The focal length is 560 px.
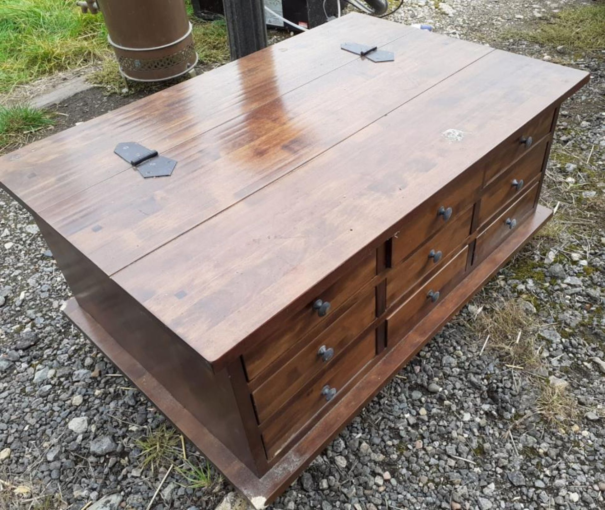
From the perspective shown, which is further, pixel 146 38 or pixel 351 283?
pixel 146 38

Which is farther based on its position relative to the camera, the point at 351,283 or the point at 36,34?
the point at 36,34

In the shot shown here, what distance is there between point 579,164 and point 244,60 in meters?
1.69

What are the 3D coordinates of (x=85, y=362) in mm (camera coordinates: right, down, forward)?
(-754, 374, 1965)

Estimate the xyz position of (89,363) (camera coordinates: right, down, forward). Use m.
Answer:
(-0.74, 0.38, 1.96)

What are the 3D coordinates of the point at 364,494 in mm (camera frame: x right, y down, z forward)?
(170, 660, 1557)

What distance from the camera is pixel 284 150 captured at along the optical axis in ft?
5.22

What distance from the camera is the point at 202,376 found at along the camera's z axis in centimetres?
133

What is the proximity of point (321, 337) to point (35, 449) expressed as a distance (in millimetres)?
985

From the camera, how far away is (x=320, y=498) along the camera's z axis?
155 centimetres

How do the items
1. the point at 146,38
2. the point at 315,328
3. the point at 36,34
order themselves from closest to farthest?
the point at 315,328
the point at 146,38
the point at 36,34

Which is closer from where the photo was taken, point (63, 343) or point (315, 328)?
point (315, 328)

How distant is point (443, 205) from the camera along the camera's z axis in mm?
1592

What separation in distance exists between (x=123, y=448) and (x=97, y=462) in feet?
0.26

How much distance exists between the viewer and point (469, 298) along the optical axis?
1967 mm

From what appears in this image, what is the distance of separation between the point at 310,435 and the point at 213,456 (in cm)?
27

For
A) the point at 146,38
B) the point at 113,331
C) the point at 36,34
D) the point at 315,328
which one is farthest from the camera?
the point at 36,34

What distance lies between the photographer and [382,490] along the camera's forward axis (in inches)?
61.6

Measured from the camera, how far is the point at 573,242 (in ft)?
7.57

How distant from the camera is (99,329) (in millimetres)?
1867

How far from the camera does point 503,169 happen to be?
181 centimetres

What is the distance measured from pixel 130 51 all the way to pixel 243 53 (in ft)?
3.06

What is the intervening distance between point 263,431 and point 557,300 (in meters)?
1.27
